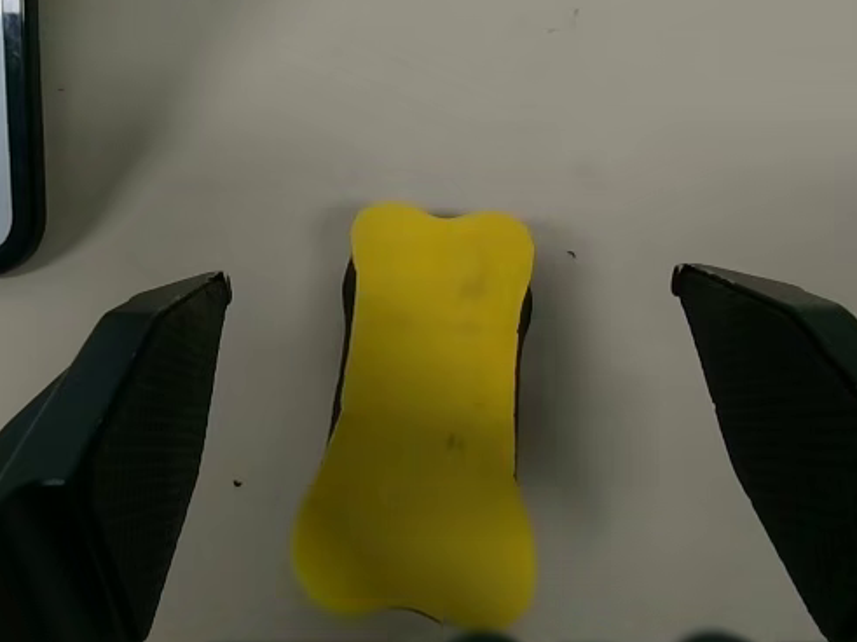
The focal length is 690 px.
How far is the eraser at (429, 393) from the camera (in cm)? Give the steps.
Actual span ≈ 6.6 cm
Opposite edges: (408, 609), (448, 216)
Apparent span = √((448 - 408)² + (609 - 216)²) = 395 px
Depth = focal length · actual span / apparent span = 690 · 6.6 / 395 = 11.5 cm
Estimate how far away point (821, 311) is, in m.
0.075
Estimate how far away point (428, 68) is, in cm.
16.1
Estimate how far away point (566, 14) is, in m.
0.168
